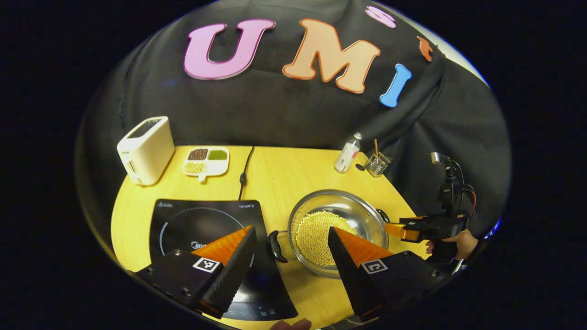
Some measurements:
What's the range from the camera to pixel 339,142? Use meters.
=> about 0.705 meters
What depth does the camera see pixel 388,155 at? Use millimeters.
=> about 777 millimeters
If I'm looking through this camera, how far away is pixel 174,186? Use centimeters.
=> about 32.2 centimeters
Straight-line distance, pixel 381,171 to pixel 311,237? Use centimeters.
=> about 49.2 centimeters
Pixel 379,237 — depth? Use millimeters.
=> about 283 millimeters
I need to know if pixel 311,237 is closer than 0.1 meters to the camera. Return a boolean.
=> false
